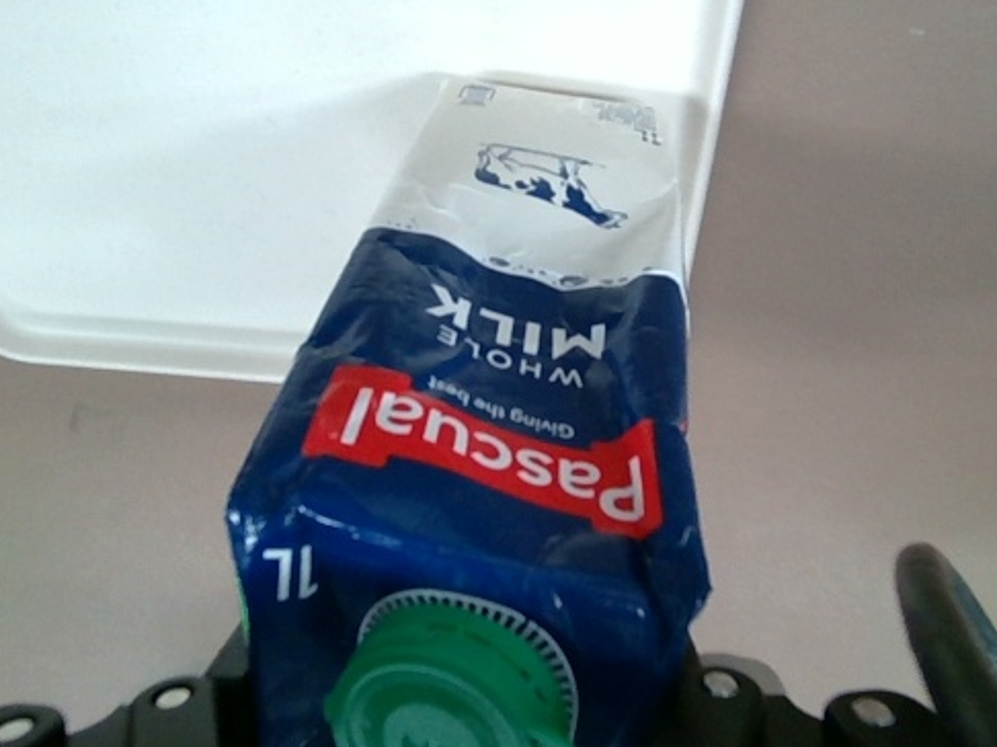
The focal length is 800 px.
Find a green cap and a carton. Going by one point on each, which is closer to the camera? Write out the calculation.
Green cap: at (454, 713), depth ≈ 10.4 cm
Carton: at (476, 434), depth ≈ 12.7 cm
Depths: 10.4 < 12.7
Closer: green cap
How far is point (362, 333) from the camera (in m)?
0.142
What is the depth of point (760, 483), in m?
0.382
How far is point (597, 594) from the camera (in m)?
0.106
